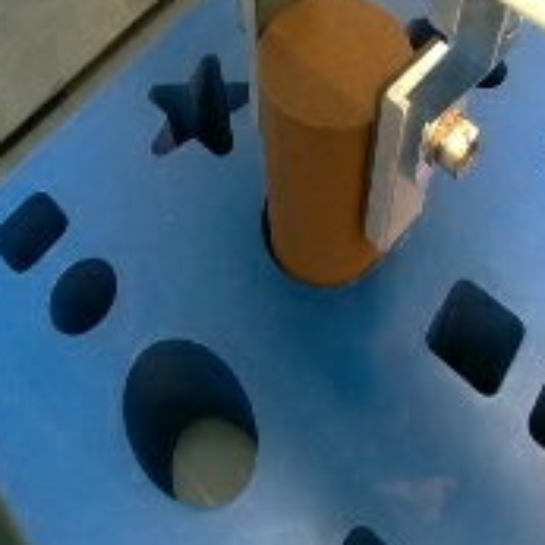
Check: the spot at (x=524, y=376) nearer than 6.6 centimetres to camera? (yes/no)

no

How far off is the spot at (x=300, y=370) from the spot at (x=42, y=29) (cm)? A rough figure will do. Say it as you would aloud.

twenty-three centimetres

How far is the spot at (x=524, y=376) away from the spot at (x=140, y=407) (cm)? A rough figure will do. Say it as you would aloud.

twelve centimetres

